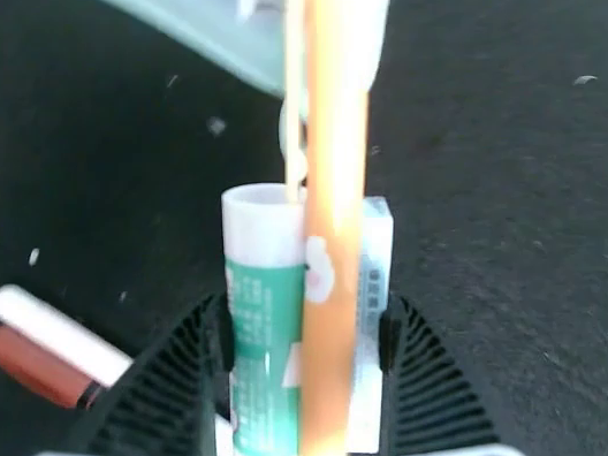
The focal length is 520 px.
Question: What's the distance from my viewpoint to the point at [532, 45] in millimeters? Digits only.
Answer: 265

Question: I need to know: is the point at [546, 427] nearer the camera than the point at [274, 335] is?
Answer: nope

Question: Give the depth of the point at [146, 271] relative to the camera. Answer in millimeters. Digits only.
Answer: 236

